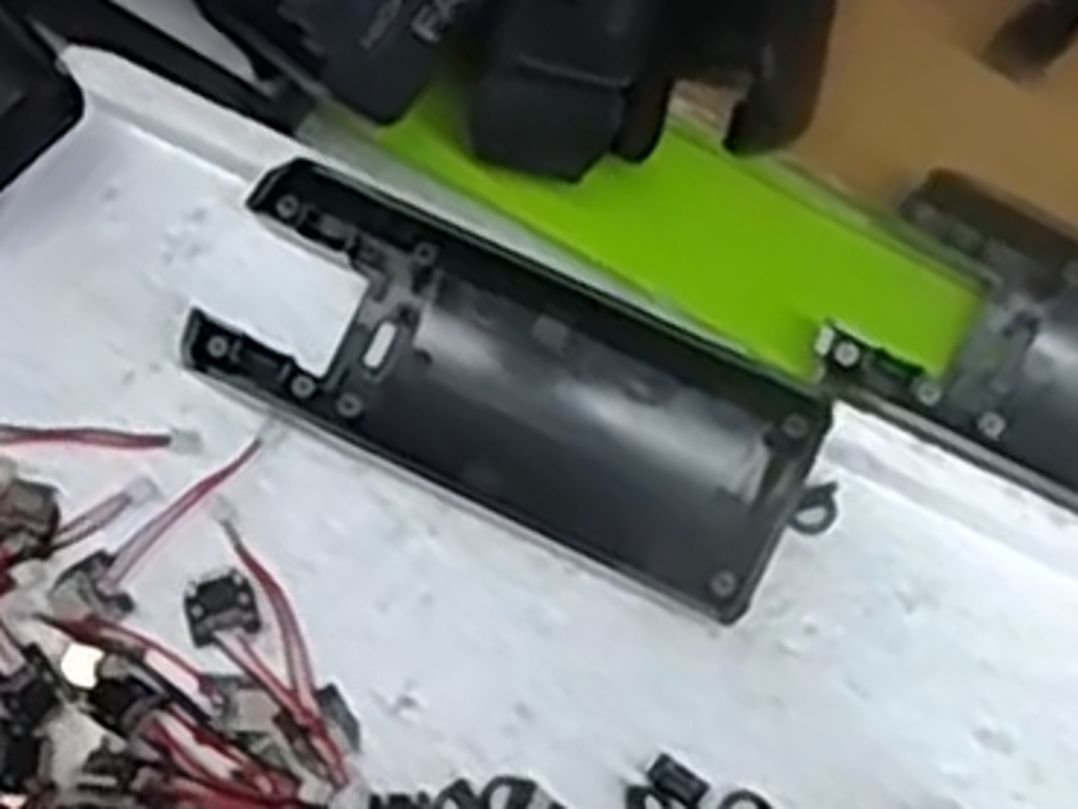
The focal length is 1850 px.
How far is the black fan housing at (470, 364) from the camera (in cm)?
33.8
